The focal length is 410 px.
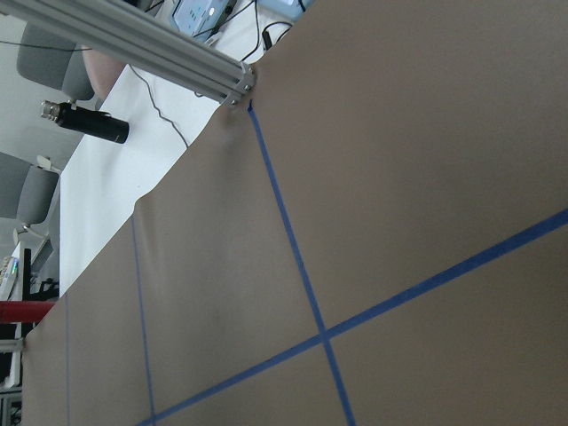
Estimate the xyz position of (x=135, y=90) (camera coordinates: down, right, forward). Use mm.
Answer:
(-369, -454, 1246)

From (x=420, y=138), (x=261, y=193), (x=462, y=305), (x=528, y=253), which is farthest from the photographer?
(x=261, y=193)

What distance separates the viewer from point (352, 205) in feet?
1.454

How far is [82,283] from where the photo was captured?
3.292ft

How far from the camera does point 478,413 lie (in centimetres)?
32.0

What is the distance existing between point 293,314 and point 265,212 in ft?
0.462

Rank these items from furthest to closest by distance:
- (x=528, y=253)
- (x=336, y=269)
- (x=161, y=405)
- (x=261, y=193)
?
(x=161, y=405), (x=261, y=193), (x=336, y=269), (x=528, y=253)

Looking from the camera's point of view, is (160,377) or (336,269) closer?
(336,269)

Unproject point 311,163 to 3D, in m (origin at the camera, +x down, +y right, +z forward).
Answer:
(-0.058, 0.033, 0.498)

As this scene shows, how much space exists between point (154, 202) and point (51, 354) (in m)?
0.631

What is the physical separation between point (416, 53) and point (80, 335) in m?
0.931

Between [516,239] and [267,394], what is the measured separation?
0.328 meters

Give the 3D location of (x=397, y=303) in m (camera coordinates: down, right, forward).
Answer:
(0.086, 0.106, 0.386)

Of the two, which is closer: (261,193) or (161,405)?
(261,193)

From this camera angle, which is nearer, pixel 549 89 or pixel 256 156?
pixel 549 89

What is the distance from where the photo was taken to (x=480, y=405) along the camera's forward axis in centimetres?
32.0

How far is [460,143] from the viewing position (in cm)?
36.8

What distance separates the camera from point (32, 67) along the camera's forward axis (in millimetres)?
2326

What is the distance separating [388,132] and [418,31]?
107 millimetres

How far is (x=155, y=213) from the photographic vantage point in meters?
0.775

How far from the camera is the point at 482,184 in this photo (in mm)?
347

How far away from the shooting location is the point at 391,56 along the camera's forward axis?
438mm

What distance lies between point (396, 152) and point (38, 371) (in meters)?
1.201
